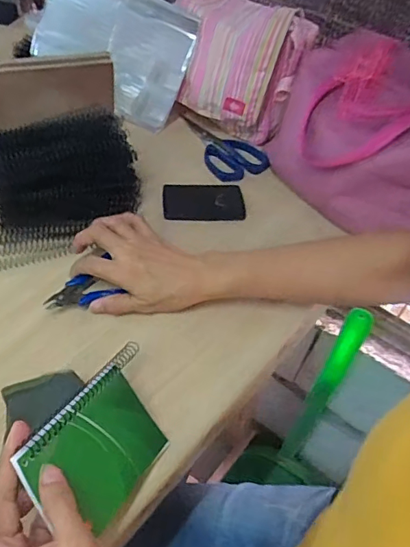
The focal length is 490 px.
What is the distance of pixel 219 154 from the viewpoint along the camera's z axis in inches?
28.93

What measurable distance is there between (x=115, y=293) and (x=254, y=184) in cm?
29.1

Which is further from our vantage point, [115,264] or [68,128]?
[68,128]

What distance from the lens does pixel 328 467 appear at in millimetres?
1274

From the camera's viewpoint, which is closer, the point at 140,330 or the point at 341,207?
the point at 140,330

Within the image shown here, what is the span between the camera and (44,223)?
57.8 cm

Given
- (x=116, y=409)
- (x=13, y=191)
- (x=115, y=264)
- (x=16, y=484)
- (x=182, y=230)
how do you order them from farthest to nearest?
1. (x=182, y=230)
2. (x=13, y=191)
3. (x=115, y=264)
4. (x=116, y=409)
5. (x=16, y=484)

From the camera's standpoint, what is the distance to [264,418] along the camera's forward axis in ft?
4.030

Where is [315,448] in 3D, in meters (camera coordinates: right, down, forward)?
(0.266, 0.433, 1.255)

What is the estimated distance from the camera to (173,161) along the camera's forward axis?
27.95 inches

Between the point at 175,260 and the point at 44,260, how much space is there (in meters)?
0.158

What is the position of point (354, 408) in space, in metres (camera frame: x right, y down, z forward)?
(0.313, 0.290, 1.100)

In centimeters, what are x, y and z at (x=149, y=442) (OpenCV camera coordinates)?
(-4.8, 14.1, 40.5)

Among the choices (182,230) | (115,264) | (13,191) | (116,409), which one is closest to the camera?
(116,409)

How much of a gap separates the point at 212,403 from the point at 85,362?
0.130 meters

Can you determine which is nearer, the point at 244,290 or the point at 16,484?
the point at 16,484

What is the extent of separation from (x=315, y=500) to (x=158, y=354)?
0.278m

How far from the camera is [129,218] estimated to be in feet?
1.741

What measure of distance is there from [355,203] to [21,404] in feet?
1.477

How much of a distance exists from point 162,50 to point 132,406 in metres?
0.540

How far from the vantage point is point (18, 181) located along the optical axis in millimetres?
547

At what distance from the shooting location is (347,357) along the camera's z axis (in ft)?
3.112

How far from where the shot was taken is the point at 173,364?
0.483 metres
